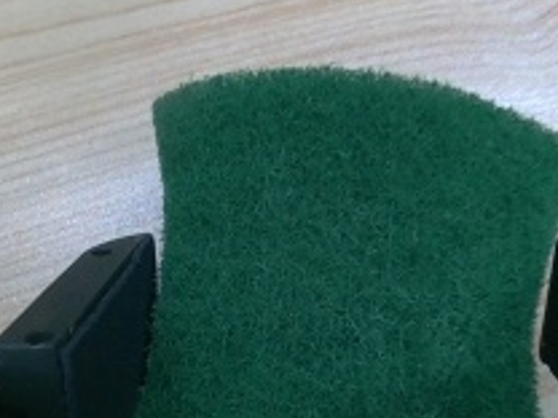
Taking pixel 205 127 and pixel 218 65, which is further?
pixel 218 65

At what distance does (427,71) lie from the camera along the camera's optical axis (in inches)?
5.26

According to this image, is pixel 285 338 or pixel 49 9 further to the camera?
pixel 49 9

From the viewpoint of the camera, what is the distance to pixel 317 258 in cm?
8.1

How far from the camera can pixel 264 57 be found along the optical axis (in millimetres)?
137

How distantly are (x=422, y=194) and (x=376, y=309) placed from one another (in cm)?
1.8

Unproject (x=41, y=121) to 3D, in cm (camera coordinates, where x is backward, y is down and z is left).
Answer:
(-13.4, -2.0, 5.4)

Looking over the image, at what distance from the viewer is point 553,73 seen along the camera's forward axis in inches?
5.19

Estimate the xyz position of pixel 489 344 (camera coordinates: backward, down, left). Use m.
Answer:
(-0.078, 0.019, -0.029)

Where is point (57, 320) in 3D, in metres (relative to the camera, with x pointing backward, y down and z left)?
(-0.068, 0.013, 0.026)

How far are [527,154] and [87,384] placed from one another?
0.220ft

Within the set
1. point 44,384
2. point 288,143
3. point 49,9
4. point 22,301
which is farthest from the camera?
point 49,9

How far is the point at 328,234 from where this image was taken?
0.081 meters

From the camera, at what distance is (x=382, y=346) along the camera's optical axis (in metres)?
0.077

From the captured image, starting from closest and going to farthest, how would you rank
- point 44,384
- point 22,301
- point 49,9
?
point 44,384, point 22,301, point 49,9

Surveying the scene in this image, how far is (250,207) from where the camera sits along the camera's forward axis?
0.084 meters

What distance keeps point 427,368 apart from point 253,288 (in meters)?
0.026

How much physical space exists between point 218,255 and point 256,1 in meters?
0.081

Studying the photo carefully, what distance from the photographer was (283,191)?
8.4cm

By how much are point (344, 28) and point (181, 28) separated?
39 millimetres

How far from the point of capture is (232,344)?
79mm

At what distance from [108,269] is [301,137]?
0.033 metres

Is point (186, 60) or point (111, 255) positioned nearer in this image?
point (111, 255)
